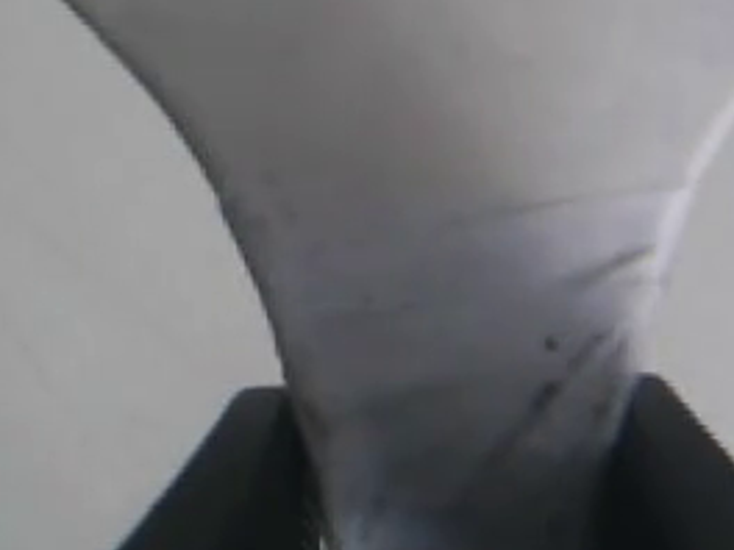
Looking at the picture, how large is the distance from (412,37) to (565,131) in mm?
12

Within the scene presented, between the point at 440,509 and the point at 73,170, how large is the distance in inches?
7.36

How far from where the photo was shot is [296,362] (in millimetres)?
93

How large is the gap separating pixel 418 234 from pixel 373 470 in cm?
1.7

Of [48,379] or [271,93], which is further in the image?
[48,379]

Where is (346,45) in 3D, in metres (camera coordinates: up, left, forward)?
(0.014, 0.001, 0.085)

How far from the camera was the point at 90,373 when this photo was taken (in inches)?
11.15

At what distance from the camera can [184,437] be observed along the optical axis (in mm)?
288

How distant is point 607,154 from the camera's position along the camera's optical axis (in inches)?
3.42

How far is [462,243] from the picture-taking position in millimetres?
89

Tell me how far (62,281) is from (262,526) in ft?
0.620

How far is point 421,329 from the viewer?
0.091 metres

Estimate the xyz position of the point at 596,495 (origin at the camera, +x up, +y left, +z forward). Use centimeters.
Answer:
(-1.5, -1.6, 9.8)

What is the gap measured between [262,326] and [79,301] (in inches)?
1.44

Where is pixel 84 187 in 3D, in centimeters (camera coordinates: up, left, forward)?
(1.7, 5.5, 27.0)

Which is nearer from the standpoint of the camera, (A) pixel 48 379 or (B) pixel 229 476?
(B) pixel 229 476

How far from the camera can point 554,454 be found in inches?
3.74

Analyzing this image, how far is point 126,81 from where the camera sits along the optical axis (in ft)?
0.862

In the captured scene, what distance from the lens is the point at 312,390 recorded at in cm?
9.4
